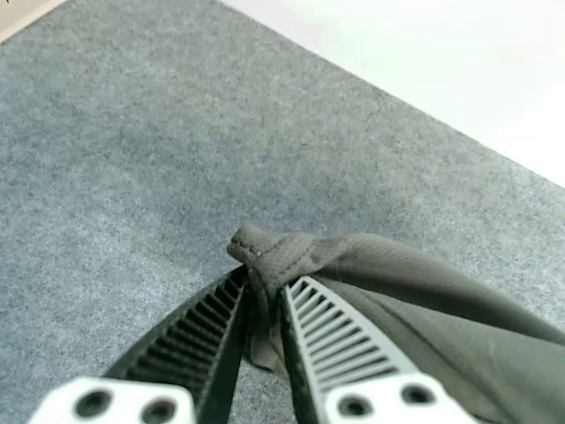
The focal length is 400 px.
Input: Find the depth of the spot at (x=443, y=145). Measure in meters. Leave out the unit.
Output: 0.444
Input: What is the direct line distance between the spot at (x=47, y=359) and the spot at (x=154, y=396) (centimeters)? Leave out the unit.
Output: 27.9
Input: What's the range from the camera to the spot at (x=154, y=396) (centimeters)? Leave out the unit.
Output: 7.1
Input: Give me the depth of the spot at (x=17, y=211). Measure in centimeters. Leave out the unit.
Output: 32.3
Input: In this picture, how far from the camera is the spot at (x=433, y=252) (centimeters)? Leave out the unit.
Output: 39.6
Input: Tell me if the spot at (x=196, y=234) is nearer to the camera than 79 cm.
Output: yes
